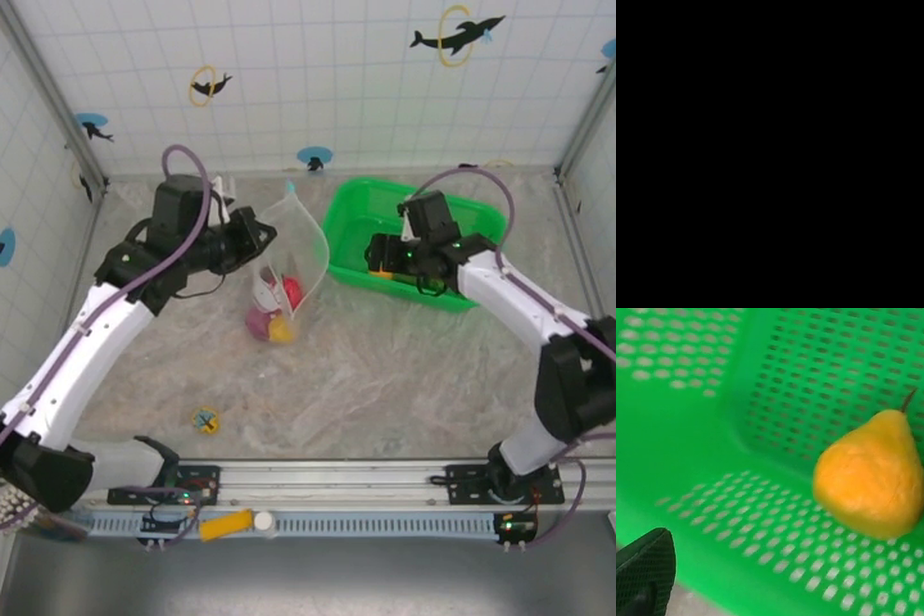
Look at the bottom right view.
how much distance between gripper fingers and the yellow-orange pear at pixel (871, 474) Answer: about 7.1 cm
